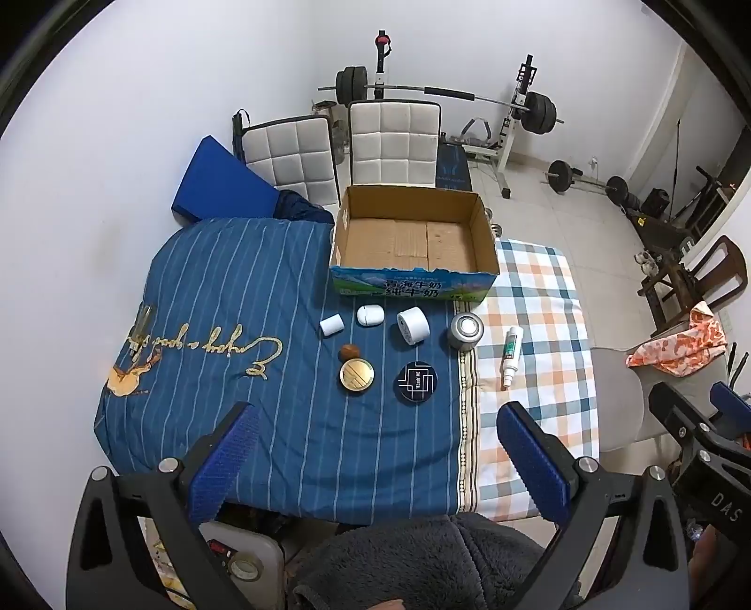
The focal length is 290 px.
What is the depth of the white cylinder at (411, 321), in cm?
56.2
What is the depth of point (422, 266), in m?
0.655
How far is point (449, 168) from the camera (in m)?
1.688
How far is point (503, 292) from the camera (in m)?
0.628
